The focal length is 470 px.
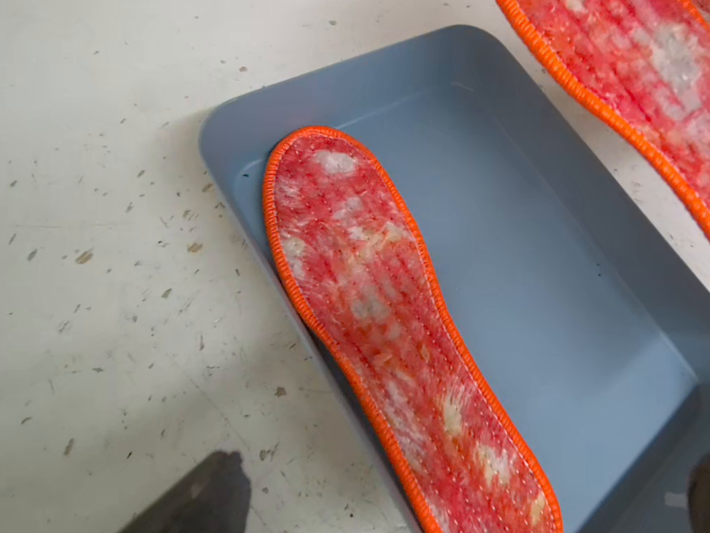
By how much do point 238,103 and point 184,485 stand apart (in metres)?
0.185

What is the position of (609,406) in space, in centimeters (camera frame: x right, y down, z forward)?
(13.4, 7.0, 23.0)

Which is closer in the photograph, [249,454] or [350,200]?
[249,454]

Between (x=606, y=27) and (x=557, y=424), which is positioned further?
(x=557, y=424)

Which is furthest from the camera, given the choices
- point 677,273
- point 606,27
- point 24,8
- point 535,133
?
point 24,8

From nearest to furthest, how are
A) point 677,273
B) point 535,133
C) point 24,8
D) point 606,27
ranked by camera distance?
point 606,27
point 677,273
point 535,133
point 24,8

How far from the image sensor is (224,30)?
1.021 ft

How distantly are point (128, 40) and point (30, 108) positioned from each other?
62mm

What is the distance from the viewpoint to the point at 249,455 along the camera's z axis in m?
0.223

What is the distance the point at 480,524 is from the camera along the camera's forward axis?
203 millimetres

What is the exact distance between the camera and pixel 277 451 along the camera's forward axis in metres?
0.224

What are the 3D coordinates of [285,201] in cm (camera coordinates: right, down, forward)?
(-3.3, -3.3, 25.6)

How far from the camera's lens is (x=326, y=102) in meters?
0.267

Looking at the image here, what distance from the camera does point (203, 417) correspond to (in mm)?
229

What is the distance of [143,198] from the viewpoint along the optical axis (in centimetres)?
26.5

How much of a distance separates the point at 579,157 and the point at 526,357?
11.3cm

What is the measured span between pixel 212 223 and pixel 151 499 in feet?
0.376

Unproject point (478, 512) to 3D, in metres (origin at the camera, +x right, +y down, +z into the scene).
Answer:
(0.054, 0.098, 0.204)

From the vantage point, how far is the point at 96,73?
11.53 inches

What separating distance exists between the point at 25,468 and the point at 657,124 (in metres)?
0.276

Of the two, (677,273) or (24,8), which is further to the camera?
(24,8)

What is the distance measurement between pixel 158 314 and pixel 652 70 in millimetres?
241

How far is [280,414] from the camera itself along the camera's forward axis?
0.752ft
